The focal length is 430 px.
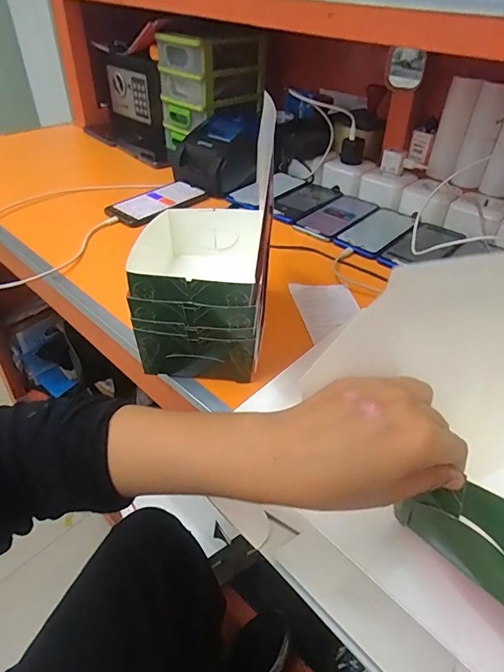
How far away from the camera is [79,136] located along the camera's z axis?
44.35 inches

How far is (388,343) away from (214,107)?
785 mm

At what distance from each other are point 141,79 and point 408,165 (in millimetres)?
610

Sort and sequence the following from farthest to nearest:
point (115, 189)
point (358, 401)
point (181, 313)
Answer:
point (115, 189)
point (181, 313)
point (358, 401)

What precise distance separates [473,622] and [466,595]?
15 millimetres

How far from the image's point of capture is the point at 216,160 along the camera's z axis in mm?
751

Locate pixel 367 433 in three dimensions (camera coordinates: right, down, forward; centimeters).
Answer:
(6.0, 5.1, 22.2)

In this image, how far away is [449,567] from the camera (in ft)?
0.929

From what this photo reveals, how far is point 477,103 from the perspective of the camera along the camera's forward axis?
69.5cm

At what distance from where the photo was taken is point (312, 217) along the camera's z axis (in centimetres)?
73.0

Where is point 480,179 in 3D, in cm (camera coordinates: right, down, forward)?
(40.1, -27.5, 75.6)

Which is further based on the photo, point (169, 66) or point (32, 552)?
point (32, 552)

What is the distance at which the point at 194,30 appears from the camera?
781mm

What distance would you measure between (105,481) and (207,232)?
1.090 ft

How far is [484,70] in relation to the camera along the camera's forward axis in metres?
0.694

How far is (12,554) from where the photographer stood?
1.117 metres

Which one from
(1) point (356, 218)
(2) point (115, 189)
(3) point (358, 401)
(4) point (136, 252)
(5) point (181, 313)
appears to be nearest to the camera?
(3) point (358, 401)

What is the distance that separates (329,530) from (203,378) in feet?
0.636

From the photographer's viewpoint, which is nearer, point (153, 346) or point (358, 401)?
point (358, 401)

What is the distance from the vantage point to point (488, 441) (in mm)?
331

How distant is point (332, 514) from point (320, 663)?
0.681 metres

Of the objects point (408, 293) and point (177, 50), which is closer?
point (408, 293)

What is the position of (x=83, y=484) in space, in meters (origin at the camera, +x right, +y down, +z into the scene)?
(-0.109, 0.096, 0.278)
